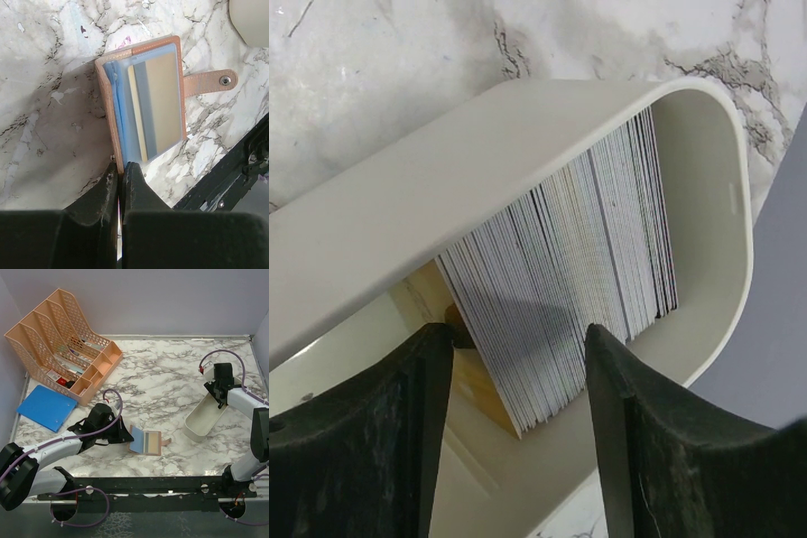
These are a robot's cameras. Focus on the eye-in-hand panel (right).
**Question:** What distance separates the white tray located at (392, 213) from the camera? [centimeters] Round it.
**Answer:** It's roughly 12 cm from the lens.

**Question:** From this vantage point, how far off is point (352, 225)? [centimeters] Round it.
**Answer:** The camera is 12 cm from point (352, 225).

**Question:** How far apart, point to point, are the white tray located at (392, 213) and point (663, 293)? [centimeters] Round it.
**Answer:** They're about 11 cm apart.

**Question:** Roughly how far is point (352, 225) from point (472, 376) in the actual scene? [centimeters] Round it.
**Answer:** 7 cm or so.

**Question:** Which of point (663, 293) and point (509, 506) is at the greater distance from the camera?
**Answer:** My answer is point (663, 293).

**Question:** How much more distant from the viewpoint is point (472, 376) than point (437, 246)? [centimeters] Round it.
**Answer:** The gap is 6 cm.

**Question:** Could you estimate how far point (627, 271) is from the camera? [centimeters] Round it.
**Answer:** Close to 17 cm.

